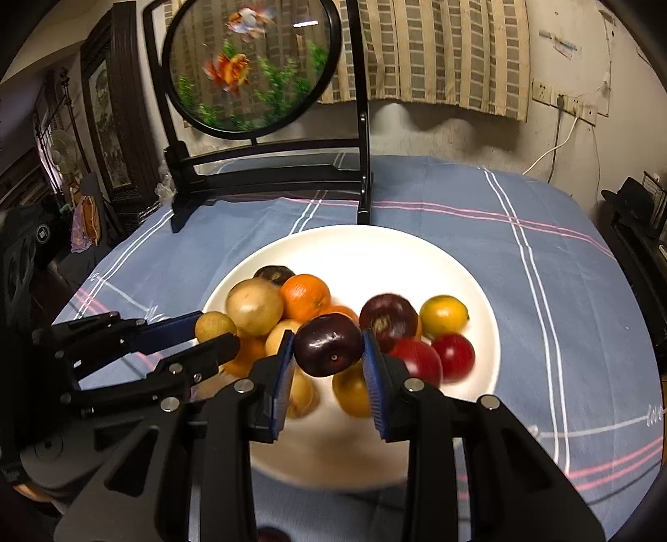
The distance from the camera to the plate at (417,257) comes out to 25.2cm.
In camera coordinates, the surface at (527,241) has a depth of 26.2cm.
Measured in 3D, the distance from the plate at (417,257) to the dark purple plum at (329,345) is 17.9cm.
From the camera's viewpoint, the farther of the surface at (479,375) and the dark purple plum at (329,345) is the surface at (479,375).
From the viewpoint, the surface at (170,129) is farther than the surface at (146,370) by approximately 14.2cm.
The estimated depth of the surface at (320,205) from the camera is 39.6cm.
